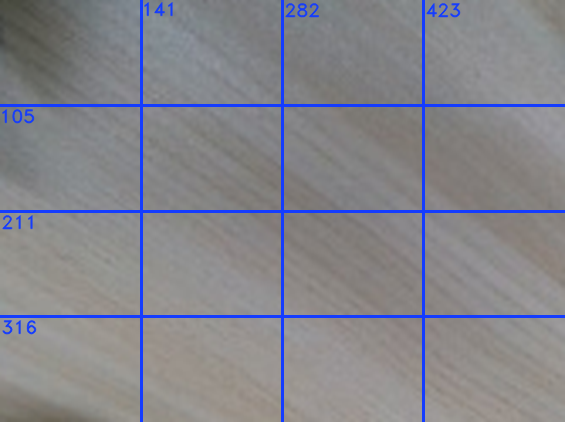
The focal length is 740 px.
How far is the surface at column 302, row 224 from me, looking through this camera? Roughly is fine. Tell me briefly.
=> It's roughly 11 centimeters from the lens.
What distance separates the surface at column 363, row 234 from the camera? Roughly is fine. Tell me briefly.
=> Estimated at 11 centimeters.
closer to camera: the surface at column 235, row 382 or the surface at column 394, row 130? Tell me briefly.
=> Pretty sure it's the surface at column 394, row 130.
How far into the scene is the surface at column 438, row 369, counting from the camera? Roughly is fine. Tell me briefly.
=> Close to 12 centimeters.
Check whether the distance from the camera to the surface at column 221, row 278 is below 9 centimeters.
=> no
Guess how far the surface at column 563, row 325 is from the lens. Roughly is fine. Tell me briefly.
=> The depth is 11 centimeters.
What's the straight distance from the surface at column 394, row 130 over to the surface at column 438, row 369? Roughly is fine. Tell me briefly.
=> I'd say 4 centimeters.
